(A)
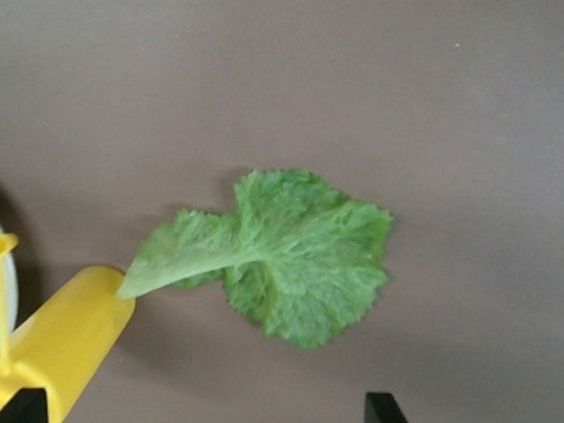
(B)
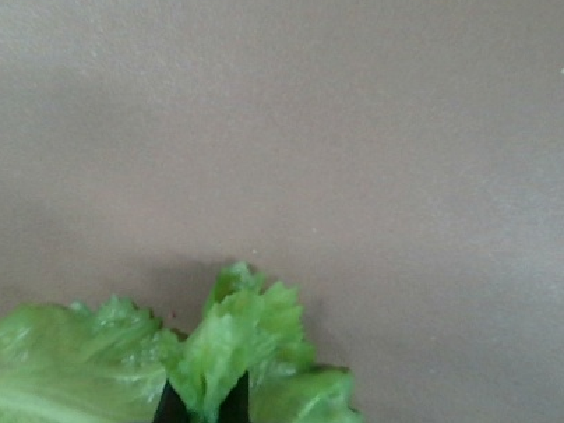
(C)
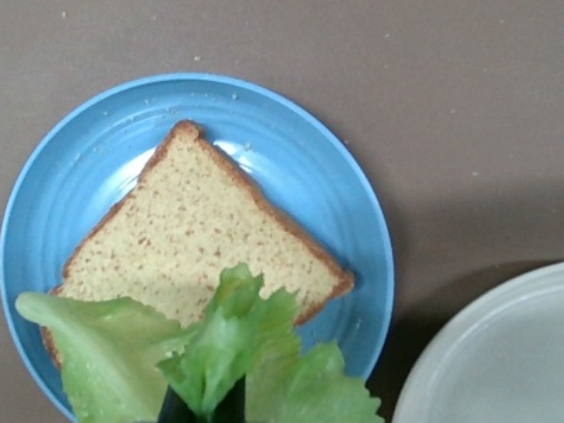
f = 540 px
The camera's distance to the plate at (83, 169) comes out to 0.281 m.
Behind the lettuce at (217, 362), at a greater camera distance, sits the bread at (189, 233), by 0.116 m.
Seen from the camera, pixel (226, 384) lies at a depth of 0.145 m.
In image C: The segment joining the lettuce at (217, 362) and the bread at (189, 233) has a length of 0.123 m.
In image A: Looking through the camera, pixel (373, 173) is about 0.355 m away.
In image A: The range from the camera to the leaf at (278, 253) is 0.343 m.
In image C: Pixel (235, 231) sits 0.263 m from the camera.
